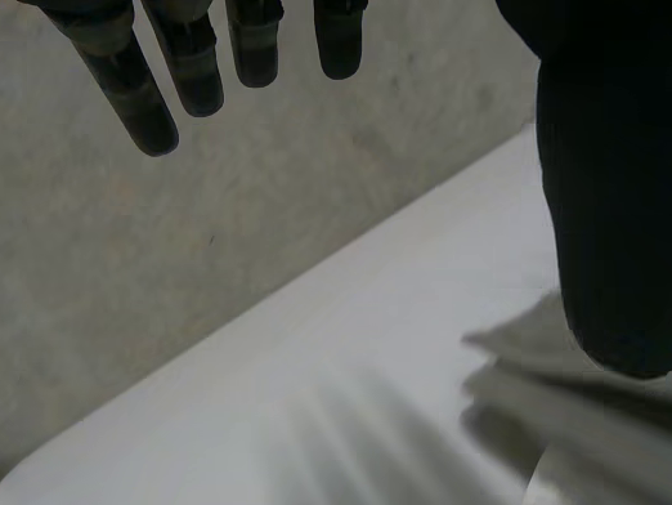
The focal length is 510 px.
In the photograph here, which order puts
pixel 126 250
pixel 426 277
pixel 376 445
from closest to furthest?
pixel 376 445, pixel 426 277, pixel 126 250

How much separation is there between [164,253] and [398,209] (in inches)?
12.13

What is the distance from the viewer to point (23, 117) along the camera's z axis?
552mm

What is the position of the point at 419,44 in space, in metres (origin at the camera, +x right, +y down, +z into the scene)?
(0.110, -0.275, 0.673)

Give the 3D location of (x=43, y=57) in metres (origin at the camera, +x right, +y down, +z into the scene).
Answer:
(-0.308, -0.205, 0.549)

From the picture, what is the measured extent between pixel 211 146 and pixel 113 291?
0.207 m

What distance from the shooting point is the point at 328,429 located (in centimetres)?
35.5

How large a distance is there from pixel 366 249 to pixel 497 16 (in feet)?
1.248

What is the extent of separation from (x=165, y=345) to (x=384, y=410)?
375 mm

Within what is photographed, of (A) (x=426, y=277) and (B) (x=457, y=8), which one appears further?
(B) (x=457, y=8)

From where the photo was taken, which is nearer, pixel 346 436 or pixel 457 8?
pixel 346 436

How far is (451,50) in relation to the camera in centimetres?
68.8

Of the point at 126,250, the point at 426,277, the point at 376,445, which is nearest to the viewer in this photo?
the point at 376,445

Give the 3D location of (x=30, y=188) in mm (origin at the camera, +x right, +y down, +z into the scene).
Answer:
(-332, -69, 563)

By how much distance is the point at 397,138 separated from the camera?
683 millimetres

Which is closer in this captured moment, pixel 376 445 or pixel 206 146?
pixel 376 445

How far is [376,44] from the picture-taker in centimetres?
65.5

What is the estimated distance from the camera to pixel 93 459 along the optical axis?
1.640ft

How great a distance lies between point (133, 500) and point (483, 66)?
66.1 cm

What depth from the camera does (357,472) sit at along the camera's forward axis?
305 mm

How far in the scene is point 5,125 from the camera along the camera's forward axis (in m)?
0.549

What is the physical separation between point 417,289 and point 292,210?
9.44 inches

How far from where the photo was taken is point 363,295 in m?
0.518
